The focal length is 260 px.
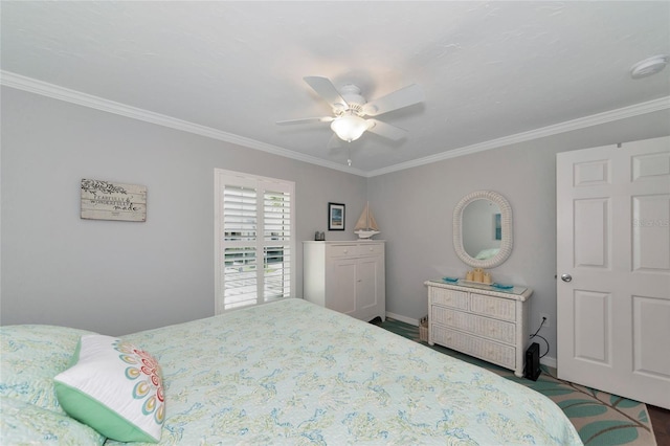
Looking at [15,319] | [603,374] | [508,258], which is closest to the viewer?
[15,319]

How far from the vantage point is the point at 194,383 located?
3.78 feet

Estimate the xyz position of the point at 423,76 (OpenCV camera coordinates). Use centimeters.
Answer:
(60, -100, 175)

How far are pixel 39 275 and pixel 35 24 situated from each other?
5.31ft

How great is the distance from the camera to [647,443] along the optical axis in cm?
165

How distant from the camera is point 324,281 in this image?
10.4ft

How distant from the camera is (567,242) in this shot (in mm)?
2328

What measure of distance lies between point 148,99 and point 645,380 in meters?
4.50

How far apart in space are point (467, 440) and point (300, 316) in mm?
1408

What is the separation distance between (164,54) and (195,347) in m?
1.76

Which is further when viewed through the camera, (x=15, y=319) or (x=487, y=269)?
(x=487, y=269)

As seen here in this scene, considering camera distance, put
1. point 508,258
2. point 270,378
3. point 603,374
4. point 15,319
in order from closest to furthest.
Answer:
1. point 270,378
2. point 15,319
3. point 603,374
4. point 508,258

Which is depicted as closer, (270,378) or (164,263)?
(270,378)

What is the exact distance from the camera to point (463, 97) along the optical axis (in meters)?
2.04

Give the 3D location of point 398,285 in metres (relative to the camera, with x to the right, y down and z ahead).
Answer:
(0.98, 0.96, 3.97)

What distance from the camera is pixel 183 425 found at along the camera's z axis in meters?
0.91

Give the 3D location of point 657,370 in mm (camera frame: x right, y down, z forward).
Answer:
(2467, 1123, 1962)

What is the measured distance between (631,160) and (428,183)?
1.89 m

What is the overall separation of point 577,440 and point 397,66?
80.0 inches

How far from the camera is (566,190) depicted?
7.64 feet

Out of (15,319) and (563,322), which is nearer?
(15,319)

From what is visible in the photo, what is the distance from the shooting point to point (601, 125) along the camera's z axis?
2.37 m

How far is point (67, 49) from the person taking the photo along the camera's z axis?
1.51 meters
